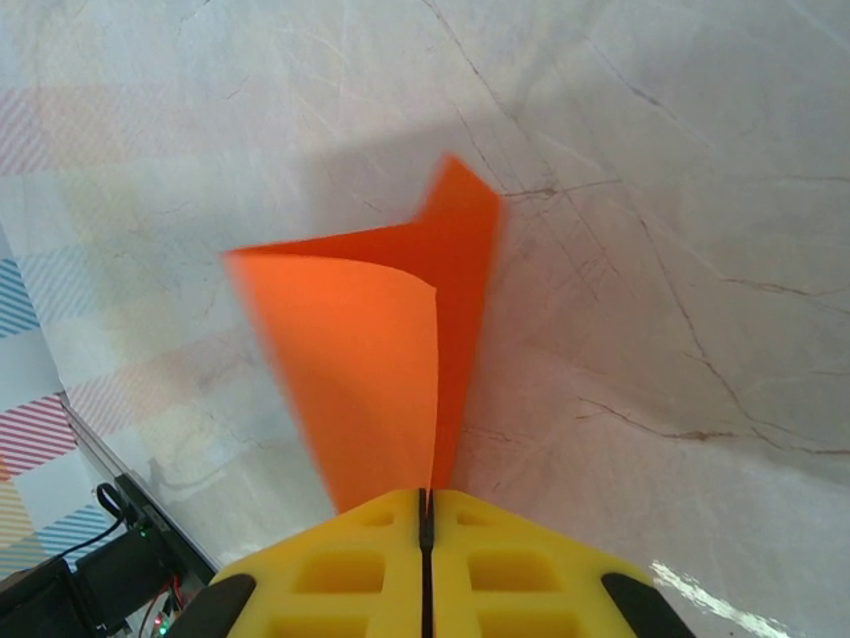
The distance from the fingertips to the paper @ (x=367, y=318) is 0.07 m.
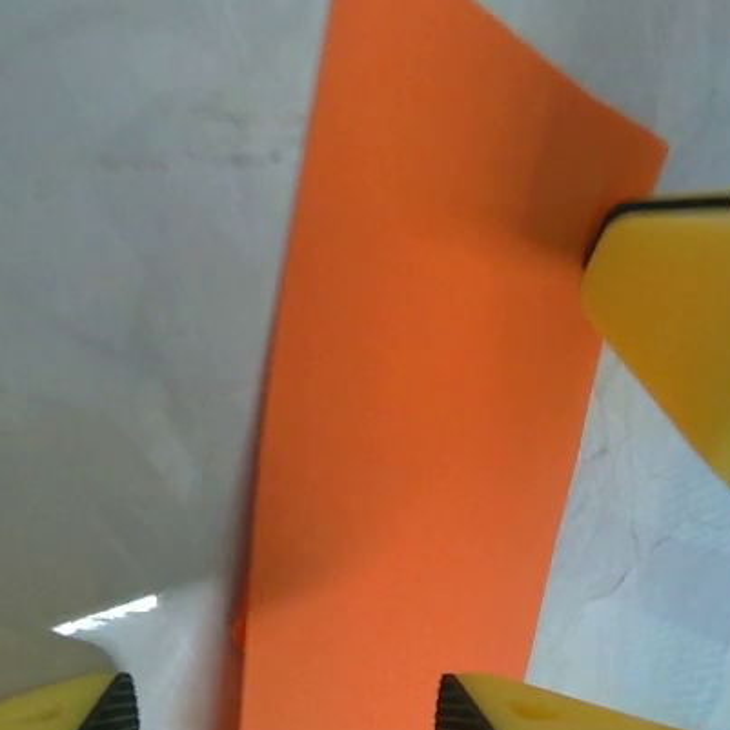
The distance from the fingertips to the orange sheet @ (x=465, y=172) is 0.08 m.
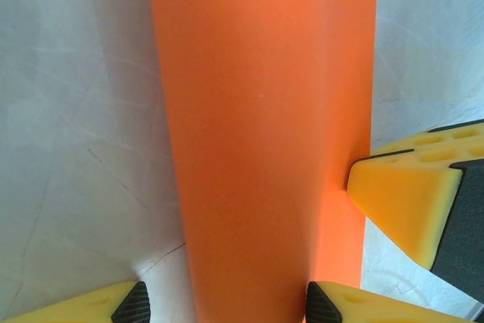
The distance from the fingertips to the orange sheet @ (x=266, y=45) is 0.07 m.
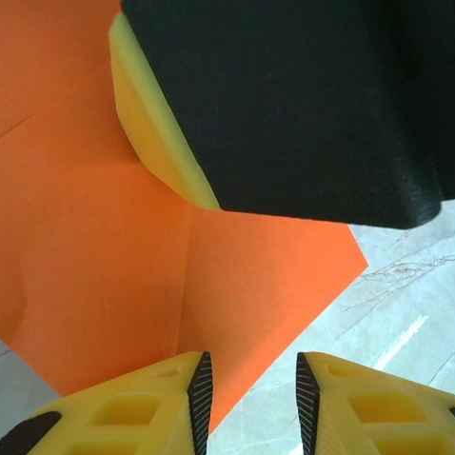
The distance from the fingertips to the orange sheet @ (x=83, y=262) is 0.05 m.
